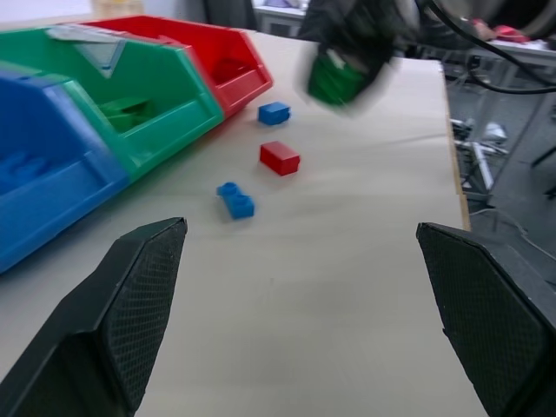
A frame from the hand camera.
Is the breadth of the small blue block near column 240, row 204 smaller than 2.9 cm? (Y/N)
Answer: Y
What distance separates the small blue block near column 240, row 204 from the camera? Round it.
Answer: About 0.23 m.
